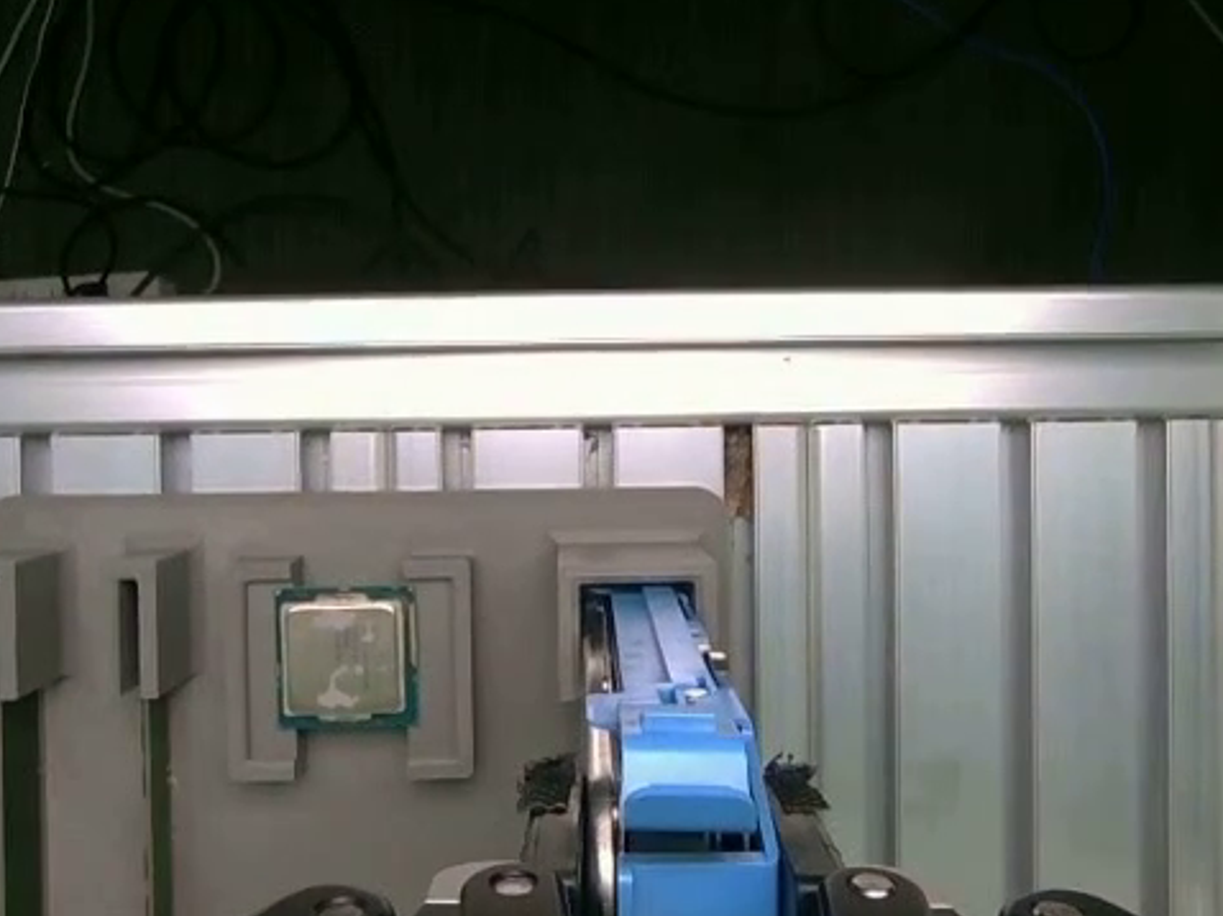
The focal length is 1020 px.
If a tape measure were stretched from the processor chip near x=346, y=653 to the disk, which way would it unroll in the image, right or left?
Right.
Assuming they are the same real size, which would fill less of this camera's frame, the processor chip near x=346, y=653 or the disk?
The processor chip.
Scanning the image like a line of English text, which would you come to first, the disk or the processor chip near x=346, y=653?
The processor chip.
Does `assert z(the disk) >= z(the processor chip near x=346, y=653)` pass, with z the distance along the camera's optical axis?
No.
